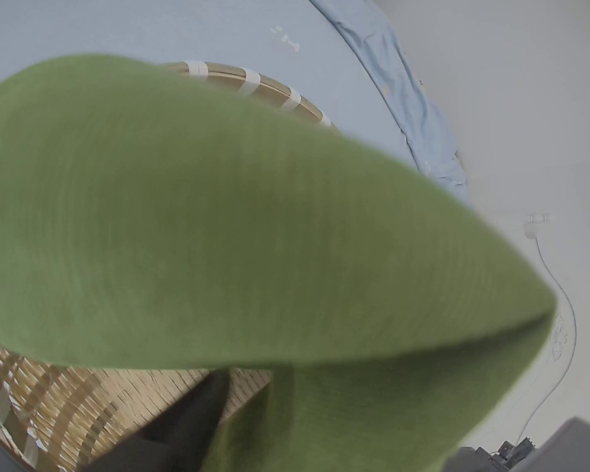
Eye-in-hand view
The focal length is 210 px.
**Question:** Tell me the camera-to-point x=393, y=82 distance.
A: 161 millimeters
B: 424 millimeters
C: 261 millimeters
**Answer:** B

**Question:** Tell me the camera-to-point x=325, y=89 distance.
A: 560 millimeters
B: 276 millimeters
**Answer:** B

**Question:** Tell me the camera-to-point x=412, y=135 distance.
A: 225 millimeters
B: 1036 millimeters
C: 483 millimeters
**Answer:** C

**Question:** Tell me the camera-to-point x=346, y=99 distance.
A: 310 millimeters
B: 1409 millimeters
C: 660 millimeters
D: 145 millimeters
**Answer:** A

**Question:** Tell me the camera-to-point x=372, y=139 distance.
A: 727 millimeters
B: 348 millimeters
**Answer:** B

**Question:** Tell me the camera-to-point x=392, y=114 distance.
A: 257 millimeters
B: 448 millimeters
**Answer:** B

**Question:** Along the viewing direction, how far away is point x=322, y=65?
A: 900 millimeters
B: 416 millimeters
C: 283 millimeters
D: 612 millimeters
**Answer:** C

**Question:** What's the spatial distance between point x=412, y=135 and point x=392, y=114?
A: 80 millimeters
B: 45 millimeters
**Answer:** A

